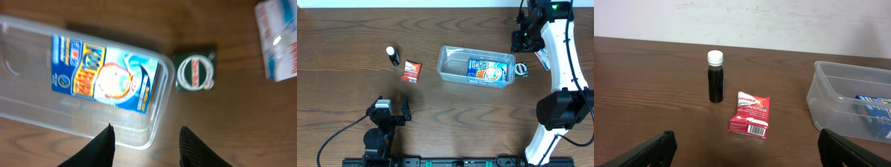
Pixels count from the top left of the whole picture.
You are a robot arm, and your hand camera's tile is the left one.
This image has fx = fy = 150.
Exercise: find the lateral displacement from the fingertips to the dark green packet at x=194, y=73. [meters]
Right 0.076 m.
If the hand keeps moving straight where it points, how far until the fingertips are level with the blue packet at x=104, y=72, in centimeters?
15.3 cm.
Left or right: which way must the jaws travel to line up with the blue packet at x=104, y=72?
Left.
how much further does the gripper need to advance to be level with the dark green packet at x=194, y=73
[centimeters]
15.4 cm.
